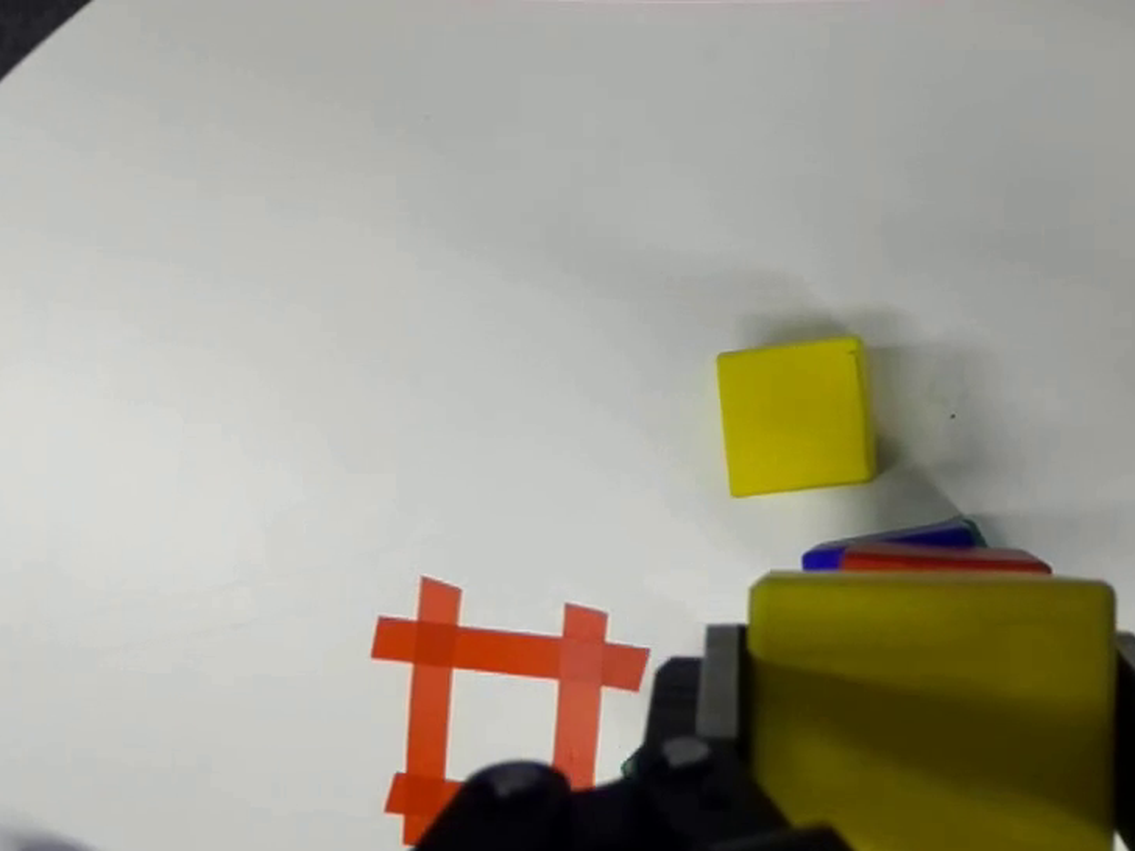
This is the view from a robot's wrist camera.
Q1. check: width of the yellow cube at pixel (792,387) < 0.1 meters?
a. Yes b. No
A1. a. Yes

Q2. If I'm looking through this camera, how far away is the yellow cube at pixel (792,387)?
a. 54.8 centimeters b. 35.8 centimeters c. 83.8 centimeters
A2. b. 35.8 centimeters

